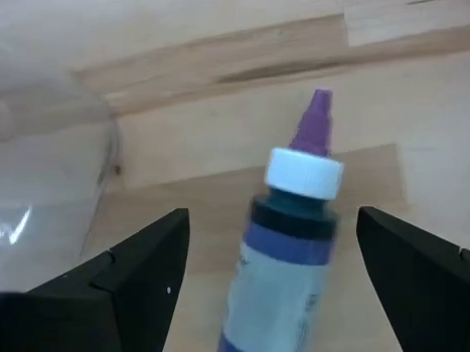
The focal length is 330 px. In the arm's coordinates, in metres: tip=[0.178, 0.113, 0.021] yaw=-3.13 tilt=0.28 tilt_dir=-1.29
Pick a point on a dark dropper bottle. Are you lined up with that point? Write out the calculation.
Dark dropper bottle: pixel (284, 246)
Where the gripper would land: (282, 227)
Error right in the picture ~ 0.001 m
Error up in the picture ~ -0.004 m
Picture right, in the arm's axes = (cos(yaw), sin(yaw)) = (cos(-3.13), sin(-3.13)) = (-1.000, -0.012)
Picture up, in the arm's axes = (-sin(yaw), cos(yaw)) = (0.012, -1.000)
Move = error right * picture right + error up * picture up = 0.001 * (-1.000, -0.012) + (-0.004) * (0.012, -1.000) = (-0.001, 0.004) m
New position = tip + move = (0.178, 0.113) + (-0.001, 0.004) = (0.177, 0.117) m
Distance to move = sqrt((-0.001)**2 + 0.004**2) = 0.004 m
Lined up (within 0.02 m)? 0.004 < 0.02, so yes
